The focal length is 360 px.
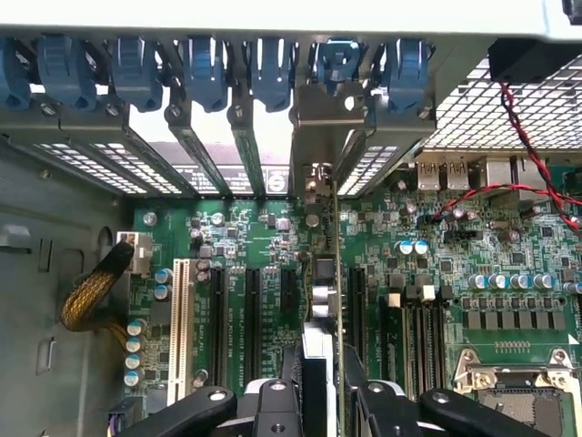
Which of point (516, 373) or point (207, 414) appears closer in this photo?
point (207, 414)

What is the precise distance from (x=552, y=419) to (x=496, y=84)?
0.659ft

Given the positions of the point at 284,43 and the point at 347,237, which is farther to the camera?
the point at 347,237

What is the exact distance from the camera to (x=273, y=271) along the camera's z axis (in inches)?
8.63

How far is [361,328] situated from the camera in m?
0.21

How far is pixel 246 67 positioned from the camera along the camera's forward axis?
11.0cm

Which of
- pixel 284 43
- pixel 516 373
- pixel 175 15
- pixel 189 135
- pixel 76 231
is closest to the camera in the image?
pixel 175 15

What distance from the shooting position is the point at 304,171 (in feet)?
0.55

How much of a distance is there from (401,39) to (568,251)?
0.666 ft

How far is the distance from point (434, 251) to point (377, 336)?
6.3 cm

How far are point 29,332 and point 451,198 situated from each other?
232 mm

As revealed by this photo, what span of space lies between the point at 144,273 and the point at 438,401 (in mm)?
173

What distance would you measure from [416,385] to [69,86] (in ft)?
0.73

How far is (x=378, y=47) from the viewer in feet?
0.35

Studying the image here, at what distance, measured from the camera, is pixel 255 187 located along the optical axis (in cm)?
20.2

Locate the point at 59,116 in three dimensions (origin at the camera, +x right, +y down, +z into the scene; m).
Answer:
(-0.075, -0.034, 0.115)

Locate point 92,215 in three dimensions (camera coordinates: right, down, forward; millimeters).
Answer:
(-105, -4, 188)

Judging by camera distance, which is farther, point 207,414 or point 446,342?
point 446,342

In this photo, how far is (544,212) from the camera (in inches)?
8.99

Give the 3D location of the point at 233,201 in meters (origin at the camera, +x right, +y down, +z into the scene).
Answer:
(-0.036, -0.013, 0.225)

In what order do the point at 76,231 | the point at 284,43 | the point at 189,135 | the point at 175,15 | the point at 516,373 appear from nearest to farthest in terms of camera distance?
the point at 175,15 → the point at 284,43 → the point at 189,135 → the point at 76,231 → the point at 516,373

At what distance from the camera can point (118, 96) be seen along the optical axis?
0.11m

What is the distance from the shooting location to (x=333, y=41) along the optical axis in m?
0.11
